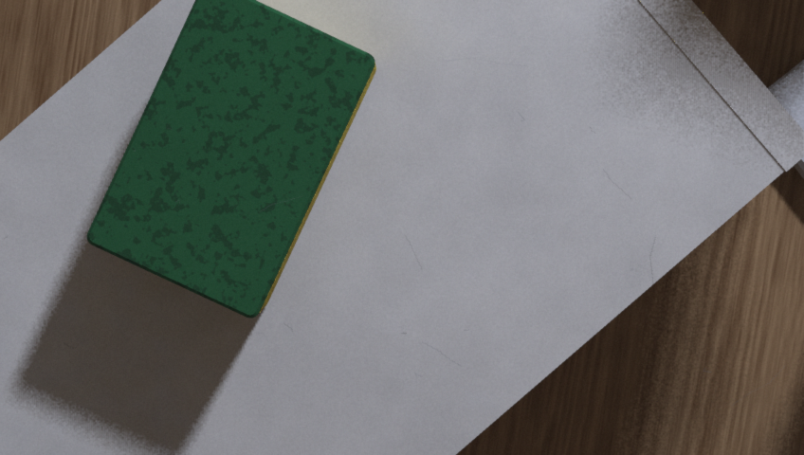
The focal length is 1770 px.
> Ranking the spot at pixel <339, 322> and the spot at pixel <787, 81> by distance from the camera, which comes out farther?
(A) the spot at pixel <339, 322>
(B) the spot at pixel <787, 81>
B
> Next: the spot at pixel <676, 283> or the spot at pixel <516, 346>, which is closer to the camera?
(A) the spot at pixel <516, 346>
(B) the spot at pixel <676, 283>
A
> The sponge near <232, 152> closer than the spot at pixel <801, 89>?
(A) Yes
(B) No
A
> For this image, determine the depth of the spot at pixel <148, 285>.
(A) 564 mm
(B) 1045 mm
A
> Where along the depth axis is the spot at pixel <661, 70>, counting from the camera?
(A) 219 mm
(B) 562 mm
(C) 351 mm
B
